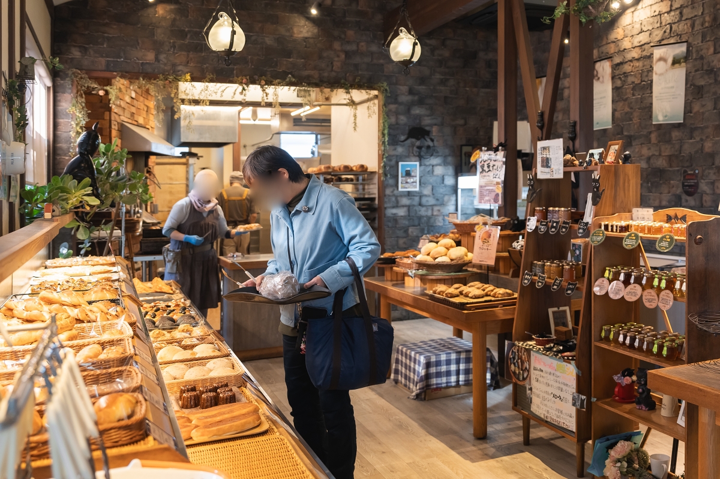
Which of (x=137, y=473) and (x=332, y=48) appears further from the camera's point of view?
(x=332, y=48)

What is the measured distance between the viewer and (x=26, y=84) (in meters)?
3.96

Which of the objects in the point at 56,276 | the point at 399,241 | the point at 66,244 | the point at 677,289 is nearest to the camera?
the point at 677,289

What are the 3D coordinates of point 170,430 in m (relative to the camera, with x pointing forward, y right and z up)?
(1.28, -0.41, -0.41)

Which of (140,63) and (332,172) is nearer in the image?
(140,63)

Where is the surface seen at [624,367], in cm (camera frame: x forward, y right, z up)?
(343, 153, -74)

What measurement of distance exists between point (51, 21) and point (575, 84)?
5.36 metres

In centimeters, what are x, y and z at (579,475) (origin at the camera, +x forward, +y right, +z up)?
(330, 122, -131)

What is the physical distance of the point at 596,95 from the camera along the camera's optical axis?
7.32m

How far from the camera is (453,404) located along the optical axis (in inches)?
179

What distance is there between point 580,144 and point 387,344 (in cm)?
277

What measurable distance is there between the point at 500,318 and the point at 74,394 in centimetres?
343

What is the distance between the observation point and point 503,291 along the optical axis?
4.20 meters

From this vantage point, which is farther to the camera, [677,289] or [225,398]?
[677,289]

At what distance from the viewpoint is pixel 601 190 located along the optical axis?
3.37 metres

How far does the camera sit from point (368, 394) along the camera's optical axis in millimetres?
4809

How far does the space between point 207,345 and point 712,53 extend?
19.0ft

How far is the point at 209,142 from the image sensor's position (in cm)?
1023

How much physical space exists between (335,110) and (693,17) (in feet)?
18.7

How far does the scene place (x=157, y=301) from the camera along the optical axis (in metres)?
3.84

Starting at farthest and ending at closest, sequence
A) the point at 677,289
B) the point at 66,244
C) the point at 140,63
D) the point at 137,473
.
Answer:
1. the point at 140,63
2. the point at 66,244
3. the point at 677,289
4. the point at 137,473

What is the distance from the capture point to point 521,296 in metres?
3.94

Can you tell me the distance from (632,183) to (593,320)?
2.80 ft
